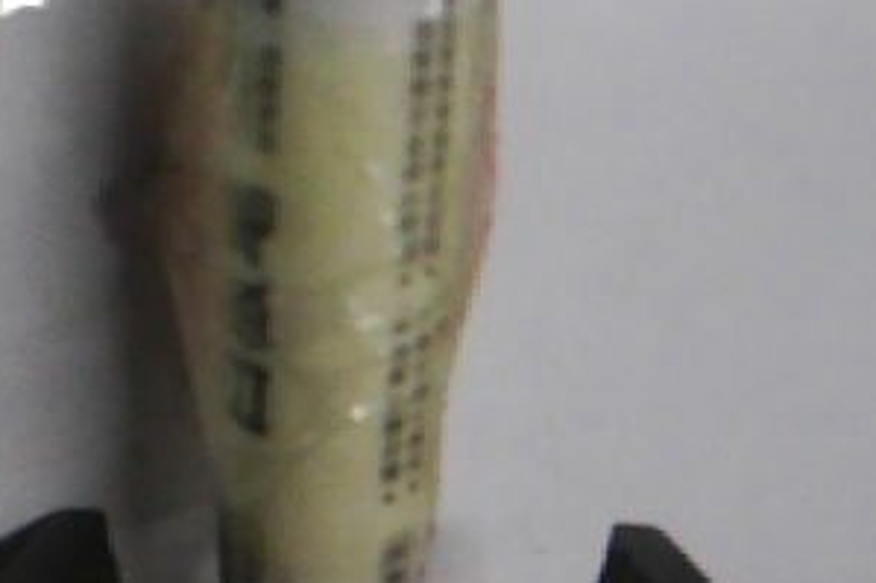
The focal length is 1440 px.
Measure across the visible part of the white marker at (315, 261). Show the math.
Physical span ~ 2.2 cm
Endpoints: (171, 254), (473, 269)
Span in the image = sqrt((473 - 171)**2 + (269 - 254)**2) = 302 px
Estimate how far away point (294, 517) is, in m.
0.10
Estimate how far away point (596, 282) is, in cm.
14.3
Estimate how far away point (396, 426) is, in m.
0.10
